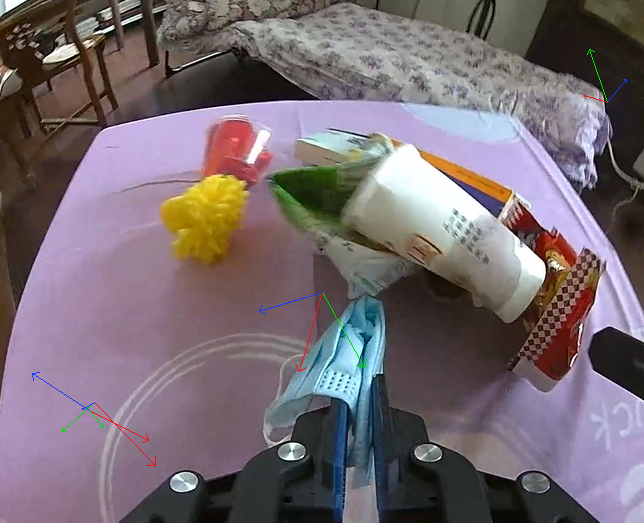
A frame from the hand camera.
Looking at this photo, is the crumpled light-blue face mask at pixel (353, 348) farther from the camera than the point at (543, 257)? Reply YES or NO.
NO

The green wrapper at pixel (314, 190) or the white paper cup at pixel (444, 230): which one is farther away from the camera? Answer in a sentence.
I'd go with the green wrapper.

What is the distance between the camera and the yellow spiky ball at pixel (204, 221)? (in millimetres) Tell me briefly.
178 millimetres or so.

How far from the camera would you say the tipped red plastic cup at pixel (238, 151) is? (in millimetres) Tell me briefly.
209 millimetres.

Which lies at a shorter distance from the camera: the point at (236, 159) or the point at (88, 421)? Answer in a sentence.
The point at (88, 421) is closest.

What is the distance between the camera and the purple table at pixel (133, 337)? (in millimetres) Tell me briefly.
Estimated at 173 millimetres.

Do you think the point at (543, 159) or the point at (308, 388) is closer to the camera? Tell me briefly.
Going with the point at (308, 388).

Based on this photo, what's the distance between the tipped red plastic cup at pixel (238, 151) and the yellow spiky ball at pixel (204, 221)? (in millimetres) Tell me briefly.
Approximately 58 millimetres.

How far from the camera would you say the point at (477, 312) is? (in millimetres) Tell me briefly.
187 millimetres, roughly.

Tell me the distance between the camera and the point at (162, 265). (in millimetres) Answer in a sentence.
I'd estimate 203 millimetres.

